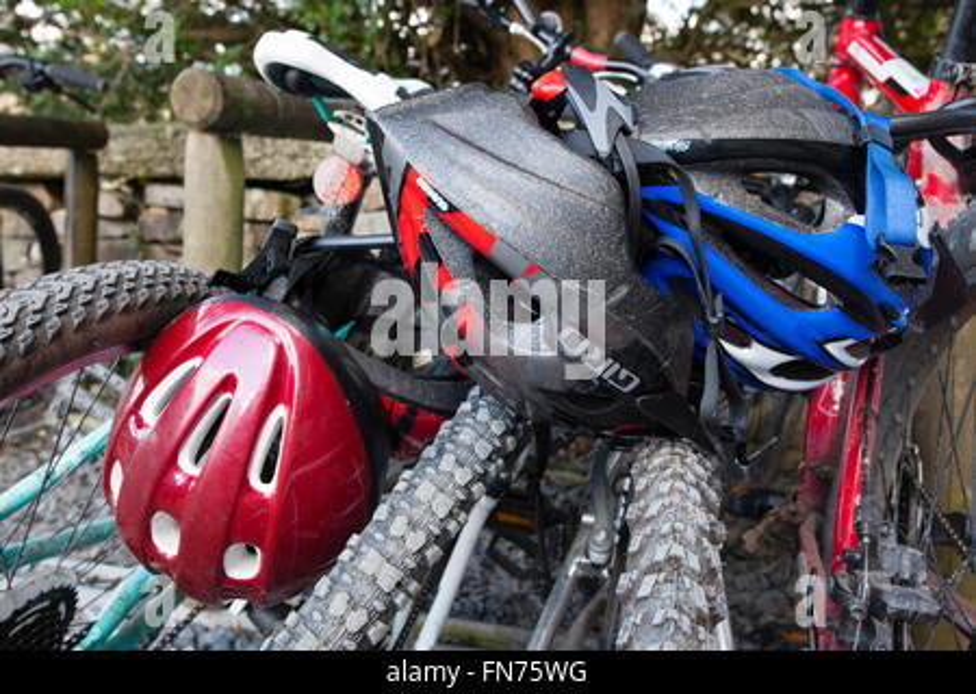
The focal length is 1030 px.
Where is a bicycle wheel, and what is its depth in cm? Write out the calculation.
Pixel: (673, 554)
Endpoints: (673, 441), (673, 649)
Span in pixels = 649 − 441 = 208 px
Actual span ≈ 13.6 cm
Depth = focal length × actual span ÷ span in pixels = 1030 × 13.6 ÷ 208 = 67.3 cm
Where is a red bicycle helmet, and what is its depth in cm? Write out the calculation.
Pixel: (244, 452)
Endpoints: (215, 601), (274, 304)
Span in pixels = √((274 − 215)² + (601 − 304)²) = 303 px
Actual span ≈ 23.0 cm
Depth = focal length × actual span ÷ span in pixels = 1030 × 23.0 ÷ 303 = 78.2 cm
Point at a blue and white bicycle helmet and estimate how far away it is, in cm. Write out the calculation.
Pixel: (781, 217)
Endpoints: (721, 70), (842, 369)
Span in pixels = √((842 − 721)² + (369 − 70)²) = 323 px
Actual span ≈ 22.3 cm
Depth = focal length × actual span ÷ span in pixels = 1030 × 22.3 ÷ 323 = 71.1 cm
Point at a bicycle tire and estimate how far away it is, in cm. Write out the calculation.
Pixel: (404, 536)
Endpoints: (311, 649), (506, 408)
Span in pixels = √((506 − 311)² + (649 − 408)²) = 310 px
Actual span ≈ 21.4 cm
Depth = focal length × actual span ÷ span in pixels = 1030 × 21.4 ÷ 310 = 71.1 cm
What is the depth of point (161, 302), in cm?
82.2
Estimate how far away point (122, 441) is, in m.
0.799
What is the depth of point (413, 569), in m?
0.704
